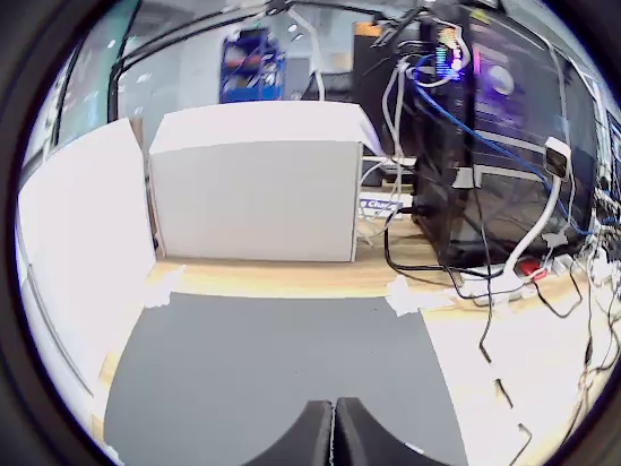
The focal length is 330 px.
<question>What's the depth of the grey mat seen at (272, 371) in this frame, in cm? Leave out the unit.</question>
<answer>31.0</answer>
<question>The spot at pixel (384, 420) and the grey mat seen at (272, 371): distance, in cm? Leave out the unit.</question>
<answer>13.2</answer>
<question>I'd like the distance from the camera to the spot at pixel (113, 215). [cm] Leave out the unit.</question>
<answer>36.3</answer>
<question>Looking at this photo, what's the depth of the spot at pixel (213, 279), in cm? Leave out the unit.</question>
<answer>47.1</answer>
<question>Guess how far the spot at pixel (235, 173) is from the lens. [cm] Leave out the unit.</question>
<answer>44.8</answer>
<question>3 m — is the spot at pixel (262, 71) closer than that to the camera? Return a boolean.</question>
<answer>False</answer>
